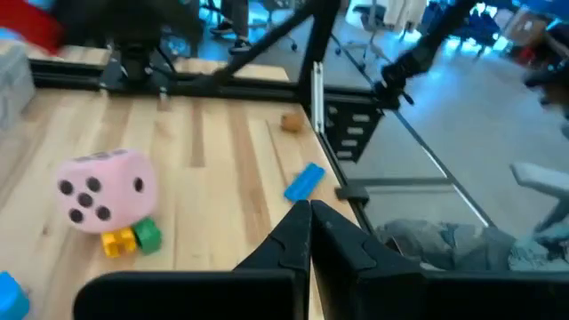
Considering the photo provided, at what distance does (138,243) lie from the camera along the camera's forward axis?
0.35 metres

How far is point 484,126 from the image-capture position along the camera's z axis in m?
2.89

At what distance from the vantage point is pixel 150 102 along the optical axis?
22.60 inches

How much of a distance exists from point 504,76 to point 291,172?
202.77 inches

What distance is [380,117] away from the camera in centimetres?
77.5

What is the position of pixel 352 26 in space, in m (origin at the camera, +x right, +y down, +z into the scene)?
(0.887, -1.830, 3.841)

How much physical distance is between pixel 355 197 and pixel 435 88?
3.42 m

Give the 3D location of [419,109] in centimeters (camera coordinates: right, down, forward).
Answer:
(131.5, -52.4, 283.8)

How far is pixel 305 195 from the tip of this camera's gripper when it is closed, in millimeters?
371

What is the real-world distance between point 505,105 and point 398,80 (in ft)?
11.92

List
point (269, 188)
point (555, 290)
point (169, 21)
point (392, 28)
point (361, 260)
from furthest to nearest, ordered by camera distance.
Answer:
point (392, 28)
point (269, 188)
point (169, 21)
point (361, 260)
point (555, 290)

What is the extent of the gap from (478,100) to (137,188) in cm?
396.1

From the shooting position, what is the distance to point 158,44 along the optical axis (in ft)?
1.89

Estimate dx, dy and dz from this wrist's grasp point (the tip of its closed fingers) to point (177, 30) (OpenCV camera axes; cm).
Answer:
(-8.1, -10.5, 7.7)

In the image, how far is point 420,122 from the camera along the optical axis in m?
2.65

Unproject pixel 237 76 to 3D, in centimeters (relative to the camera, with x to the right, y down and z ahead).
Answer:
(-11.6, -20.8, 69.1)

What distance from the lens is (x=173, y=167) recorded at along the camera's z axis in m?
0.46

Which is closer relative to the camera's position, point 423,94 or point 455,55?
point 423,94

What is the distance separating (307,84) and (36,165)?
20.24 inches

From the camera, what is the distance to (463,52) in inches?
188.84

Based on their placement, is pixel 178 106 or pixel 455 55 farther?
pixel 455 55

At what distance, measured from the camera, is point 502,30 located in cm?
422.7

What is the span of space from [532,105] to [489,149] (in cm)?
185.3

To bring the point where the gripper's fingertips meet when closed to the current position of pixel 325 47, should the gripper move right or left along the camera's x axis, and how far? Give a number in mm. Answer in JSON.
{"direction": "right", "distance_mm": 74}

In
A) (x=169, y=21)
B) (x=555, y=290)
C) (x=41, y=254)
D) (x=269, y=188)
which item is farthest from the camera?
(x=269, y=188)

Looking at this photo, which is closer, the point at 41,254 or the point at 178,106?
the point at 41,254

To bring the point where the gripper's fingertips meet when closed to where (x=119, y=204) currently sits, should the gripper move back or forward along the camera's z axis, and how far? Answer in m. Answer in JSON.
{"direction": "forward", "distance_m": 0.201}
